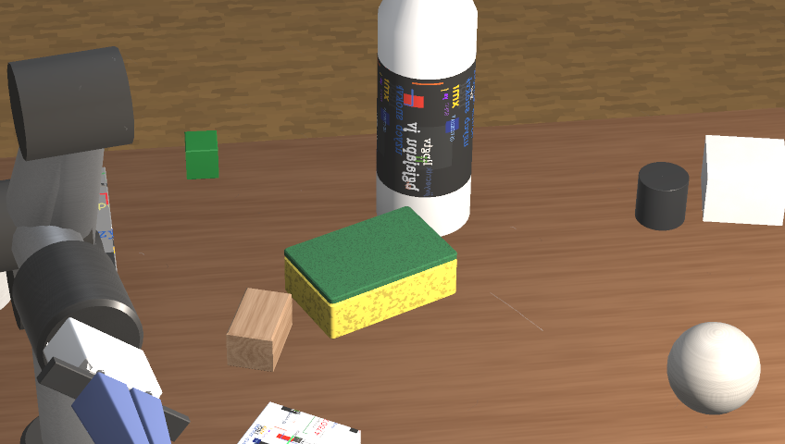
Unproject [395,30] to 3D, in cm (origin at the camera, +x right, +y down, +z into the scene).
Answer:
(0.2, -14.4, 172.2)

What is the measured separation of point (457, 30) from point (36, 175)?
48.7 cm

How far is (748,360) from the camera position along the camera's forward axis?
1623 millimetres

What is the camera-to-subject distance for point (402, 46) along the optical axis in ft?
5.66

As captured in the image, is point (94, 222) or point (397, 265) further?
point (397, 265)

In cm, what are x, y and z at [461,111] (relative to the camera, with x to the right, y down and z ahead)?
(5.3, -8.5, 176.7)

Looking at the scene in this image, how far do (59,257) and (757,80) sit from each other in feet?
6.98

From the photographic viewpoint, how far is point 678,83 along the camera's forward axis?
10.864 ft

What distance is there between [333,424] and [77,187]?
346mm

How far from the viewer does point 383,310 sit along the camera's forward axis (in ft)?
5.68

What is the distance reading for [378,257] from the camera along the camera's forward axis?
1.74m

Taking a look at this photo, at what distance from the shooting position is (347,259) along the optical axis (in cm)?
173.5

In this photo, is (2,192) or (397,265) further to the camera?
(397,265)

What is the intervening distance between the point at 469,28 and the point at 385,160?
0.14m

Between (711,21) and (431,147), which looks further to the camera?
(711,21)

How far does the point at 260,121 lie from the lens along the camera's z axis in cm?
322.0

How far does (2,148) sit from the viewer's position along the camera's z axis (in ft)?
10.37
